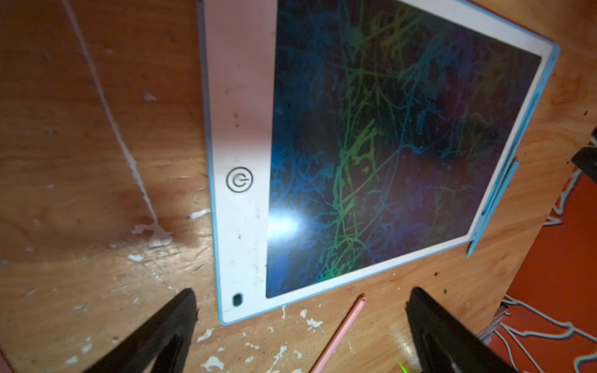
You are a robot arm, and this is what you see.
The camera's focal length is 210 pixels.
For the tool tip to get to the power-style icon seen at (x=240, y=181), move it 3.1 cm to the left, 4.1 cm up and 3.1 cm forward.
